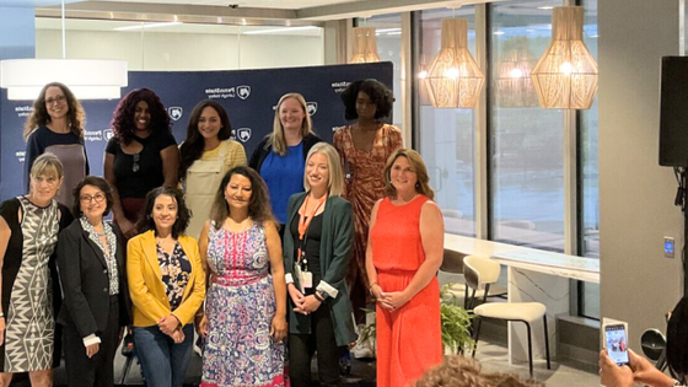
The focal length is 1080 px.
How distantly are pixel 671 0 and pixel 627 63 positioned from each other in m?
0.52

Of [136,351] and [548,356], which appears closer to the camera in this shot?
[136,351]

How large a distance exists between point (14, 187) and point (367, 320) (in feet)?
11.6

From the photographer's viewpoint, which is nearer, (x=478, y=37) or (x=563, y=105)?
(x=563, y=105)

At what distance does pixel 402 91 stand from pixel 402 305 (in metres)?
5.32

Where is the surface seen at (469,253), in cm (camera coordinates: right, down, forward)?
(102, 49, 871)

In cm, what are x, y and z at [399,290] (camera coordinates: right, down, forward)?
(30, 53, 585)

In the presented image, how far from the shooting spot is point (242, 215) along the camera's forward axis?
581cm

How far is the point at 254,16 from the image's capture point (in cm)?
1109

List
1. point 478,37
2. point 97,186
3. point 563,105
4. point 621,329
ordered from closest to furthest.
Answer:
point 621,329 < point 97,186 < point 563,105 < point 478,37

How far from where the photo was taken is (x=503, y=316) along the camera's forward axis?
7.66 metres

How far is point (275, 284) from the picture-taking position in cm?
582

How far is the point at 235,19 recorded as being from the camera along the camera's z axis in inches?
434

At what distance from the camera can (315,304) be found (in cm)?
583

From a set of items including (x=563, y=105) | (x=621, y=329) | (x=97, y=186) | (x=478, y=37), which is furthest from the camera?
(x=478, y=37)

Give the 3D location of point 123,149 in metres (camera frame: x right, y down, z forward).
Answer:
(-1.39, -0.28, 6.83)

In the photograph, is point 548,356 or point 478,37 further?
point 478,37

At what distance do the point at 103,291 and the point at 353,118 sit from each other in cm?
197

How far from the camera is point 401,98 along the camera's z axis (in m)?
10.9

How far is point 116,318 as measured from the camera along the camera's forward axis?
18.7 feet

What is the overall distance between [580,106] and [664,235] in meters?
1.36

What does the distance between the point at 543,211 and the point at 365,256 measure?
3.32m

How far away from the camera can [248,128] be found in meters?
7.93
